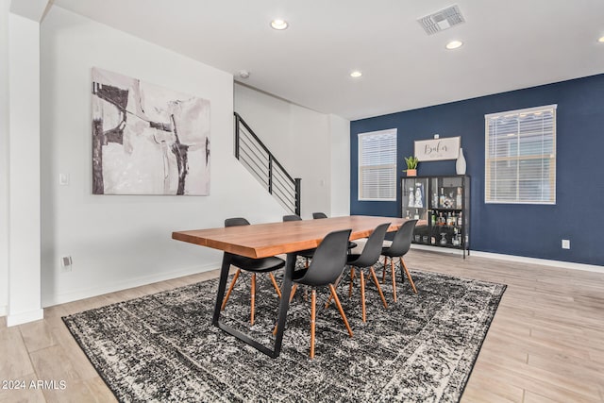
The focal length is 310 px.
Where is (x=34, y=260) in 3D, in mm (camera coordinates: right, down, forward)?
(-2193, 480, 2521)

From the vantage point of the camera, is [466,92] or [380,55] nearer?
[380,55]

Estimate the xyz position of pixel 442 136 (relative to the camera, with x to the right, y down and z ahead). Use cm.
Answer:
(256, -119, 563)

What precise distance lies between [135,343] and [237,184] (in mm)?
2622

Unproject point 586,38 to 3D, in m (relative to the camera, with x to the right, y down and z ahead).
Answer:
(2.98, -1.71, 3.22)

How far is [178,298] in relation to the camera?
9.87 ft

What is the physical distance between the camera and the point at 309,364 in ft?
6.13

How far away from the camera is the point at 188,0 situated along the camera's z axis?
2658mm

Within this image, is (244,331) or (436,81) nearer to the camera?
(244,331)

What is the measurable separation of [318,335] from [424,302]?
4.15 ft

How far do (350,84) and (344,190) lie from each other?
106 inches

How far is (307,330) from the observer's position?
2.31m

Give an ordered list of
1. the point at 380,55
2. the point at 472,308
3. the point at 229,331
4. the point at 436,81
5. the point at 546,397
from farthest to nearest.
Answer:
the point at 436,81, the point at 380,55, the point at 472,308, the point at 229,331, the point at 546,397

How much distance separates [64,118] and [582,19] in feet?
16.2

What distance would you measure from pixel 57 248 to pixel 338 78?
391cm

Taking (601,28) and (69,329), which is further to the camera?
(601,28)

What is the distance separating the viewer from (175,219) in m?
3.76

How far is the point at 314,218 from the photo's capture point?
4.25 meters

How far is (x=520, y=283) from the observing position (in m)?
3.65

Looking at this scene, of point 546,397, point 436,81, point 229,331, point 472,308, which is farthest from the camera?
point 436,81

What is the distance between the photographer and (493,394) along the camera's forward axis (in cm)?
162

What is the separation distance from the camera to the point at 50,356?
1980 millimetres

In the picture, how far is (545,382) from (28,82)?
417 centimetres
